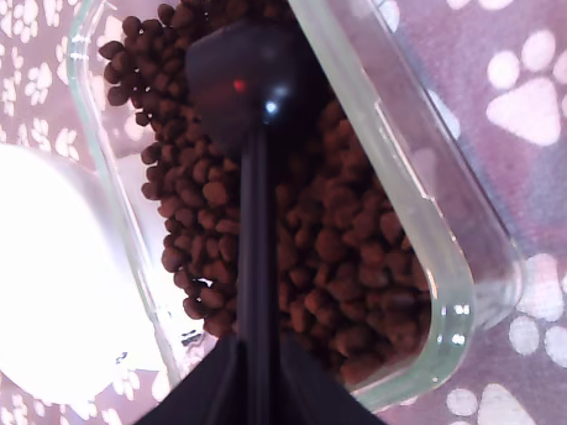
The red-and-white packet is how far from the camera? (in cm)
I can't see the red-and-white packet here.
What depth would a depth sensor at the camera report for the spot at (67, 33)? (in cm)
37.7 centimetres.
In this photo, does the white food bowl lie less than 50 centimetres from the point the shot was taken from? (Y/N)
Y.
